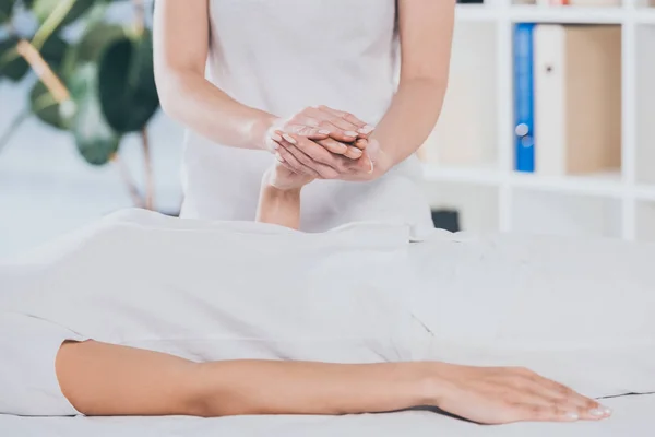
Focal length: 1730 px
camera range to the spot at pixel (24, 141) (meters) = 4.74
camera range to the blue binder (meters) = 3.70
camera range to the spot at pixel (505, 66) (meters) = 3.71
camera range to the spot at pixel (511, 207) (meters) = 3.78
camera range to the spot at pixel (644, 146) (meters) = 3.47
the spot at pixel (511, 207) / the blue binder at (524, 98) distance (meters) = 0.25
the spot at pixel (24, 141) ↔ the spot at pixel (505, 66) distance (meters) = 1.60
